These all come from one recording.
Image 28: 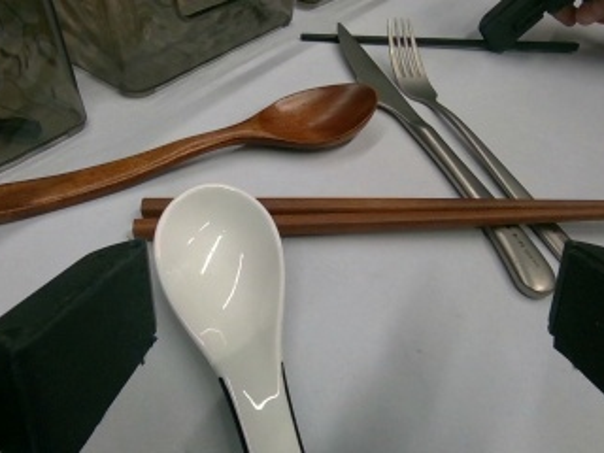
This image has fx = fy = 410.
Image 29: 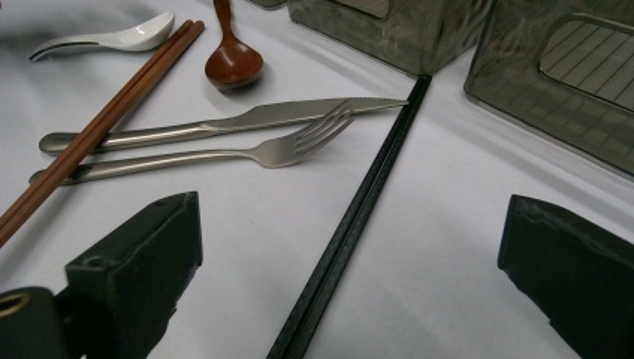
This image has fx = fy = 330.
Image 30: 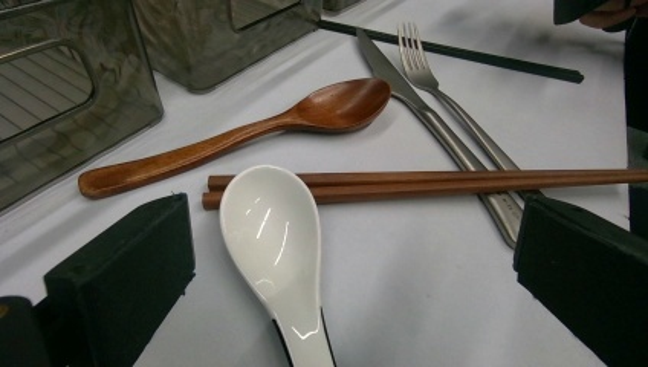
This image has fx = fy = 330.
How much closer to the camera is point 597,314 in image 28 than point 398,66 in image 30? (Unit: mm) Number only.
209

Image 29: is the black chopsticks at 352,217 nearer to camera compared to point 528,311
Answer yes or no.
No.

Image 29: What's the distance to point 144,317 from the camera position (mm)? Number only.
63

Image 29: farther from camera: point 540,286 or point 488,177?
point 488,177

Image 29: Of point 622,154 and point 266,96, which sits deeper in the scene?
point 266,96

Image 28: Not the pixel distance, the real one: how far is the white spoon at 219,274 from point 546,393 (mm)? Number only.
119

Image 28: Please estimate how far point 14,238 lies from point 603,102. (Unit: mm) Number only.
363

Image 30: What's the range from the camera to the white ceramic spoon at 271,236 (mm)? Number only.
144

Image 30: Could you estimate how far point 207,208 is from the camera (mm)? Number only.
161

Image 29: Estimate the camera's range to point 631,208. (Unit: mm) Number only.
149

